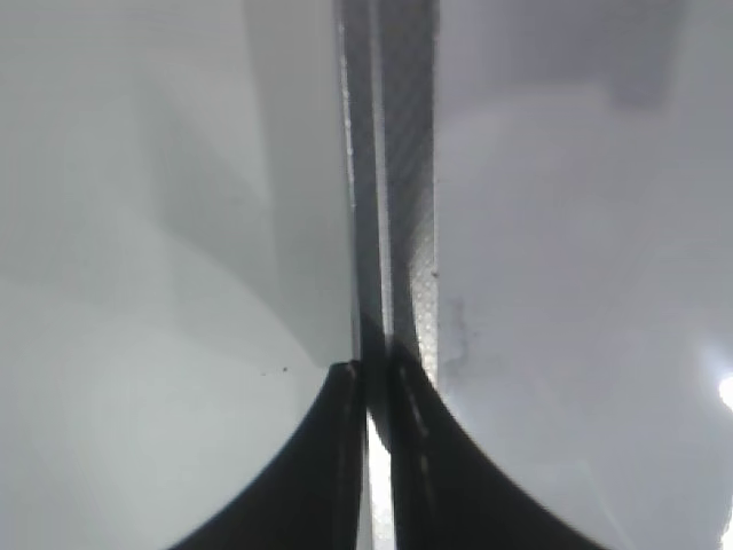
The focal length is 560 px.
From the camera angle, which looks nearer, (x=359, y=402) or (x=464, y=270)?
(x=359, y=402)

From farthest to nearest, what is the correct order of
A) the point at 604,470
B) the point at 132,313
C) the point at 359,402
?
the point at 604,470
the point at 132,313
the point at 359,402

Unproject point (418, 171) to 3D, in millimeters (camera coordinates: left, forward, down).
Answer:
(-10, 113, -17)

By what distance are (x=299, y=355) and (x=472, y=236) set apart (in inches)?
1.86

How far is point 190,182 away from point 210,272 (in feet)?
0.064

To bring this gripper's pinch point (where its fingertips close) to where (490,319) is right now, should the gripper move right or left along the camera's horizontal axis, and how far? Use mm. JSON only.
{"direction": "right", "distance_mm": 25}

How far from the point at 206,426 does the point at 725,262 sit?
0.124 m

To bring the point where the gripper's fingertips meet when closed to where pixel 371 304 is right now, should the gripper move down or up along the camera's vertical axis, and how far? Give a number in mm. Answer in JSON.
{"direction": "up", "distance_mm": 25}

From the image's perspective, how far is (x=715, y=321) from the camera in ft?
0.435

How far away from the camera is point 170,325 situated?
123mm

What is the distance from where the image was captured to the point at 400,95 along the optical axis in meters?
0.108

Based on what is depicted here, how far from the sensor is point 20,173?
0.356 feet

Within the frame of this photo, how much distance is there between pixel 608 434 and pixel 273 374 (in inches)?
3.35

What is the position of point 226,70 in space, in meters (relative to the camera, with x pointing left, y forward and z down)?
(0.026, 0.104, -0.034)

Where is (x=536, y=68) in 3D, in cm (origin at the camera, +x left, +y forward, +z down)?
(-3.2, 10.8, -3.6)

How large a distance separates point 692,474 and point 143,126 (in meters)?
0.158

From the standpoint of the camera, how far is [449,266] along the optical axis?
0.398 feet

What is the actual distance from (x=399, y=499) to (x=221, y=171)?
69mm

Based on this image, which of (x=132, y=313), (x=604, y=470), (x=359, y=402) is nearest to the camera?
(x=359, y=402)

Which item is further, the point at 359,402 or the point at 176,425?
the point at 176,425

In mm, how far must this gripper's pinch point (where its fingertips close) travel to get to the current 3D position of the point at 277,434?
30

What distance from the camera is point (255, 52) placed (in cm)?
10.3

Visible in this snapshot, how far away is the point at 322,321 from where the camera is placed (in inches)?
4.93

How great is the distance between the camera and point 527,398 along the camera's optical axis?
136mm

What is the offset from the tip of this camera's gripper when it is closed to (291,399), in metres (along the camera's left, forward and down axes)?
(0.020, 0.013, -0.002)

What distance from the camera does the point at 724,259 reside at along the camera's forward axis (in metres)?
0.127

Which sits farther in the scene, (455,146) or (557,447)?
(557,447)
